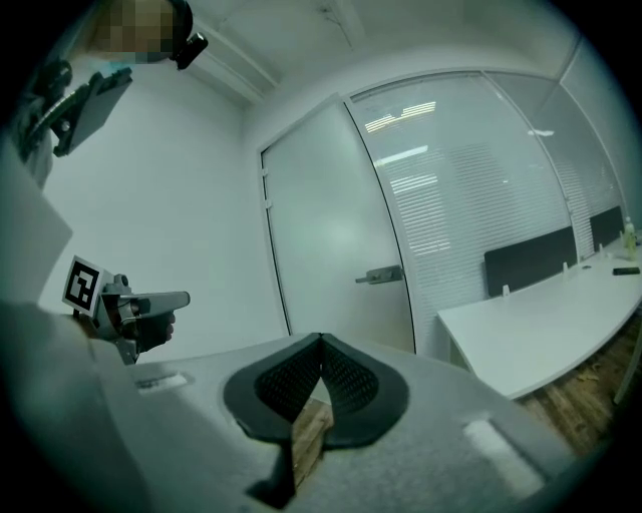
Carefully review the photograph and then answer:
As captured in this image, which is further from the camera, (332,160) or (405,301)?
(332,160)

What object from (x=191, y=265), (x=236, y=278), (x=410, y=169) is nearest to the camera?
(x=410, y=169)

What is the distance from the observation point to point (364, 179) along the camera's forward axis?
81.6 cm

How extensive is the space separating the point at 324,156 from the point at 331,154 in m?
0.052

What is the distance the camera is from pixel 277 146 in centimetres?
113.0

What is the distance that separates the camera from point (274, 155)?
1.144 meters

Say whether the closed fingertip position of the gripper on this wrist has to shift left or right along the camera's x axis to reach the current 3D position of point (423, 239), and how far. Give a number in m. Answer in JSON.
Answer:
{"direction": "right", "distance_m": 0.510}

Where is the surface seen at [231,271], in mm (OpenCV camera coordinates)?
(-686, 105, 1013)

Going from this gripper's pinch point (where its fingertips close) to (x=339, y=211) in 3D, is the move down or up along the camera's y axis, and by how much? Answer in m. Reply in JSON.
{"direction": "up", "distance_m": 0.324}

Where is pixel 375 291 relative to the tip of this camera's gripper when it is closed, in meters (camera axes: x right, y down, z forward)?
(0.290, 0.136, 0.694)

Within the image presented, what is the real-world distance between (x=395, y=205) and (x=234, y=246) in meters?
1.153

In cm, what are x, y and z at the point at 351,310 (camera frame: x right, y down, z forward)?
(16.2, 31.7, 86.3)

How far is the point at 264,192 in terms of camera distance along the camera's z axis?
1.170 metres

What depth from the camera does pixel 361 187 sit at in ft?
2.711

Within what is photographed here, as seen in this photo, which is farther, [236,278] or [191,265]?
[236,278]

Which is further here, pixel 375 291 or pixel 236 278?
pixel 236 278

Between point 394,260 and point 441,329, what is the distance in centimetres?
45.4

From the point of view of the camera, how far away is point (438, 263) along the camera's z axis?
0.650 m

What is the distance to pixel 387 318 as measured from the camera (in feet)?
2.523

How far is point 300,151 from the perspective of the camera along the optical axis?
3.342ft

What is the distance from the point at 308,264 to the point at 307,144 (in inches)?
35.33

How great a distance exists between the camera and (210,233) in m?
0.938

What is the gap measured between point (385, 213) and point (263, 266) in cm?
94.8

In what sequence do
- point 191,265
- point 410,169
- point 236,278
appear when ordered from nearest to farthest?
point 410,169, point 191,265, point 236,278

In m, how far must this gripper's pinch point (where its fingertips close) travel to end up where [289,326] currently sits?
1.112

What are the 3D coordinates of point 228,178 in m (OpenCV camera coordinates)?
(-0.861, -0.700, 1.138)

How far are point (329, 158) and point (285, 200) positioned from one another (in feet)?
1.436
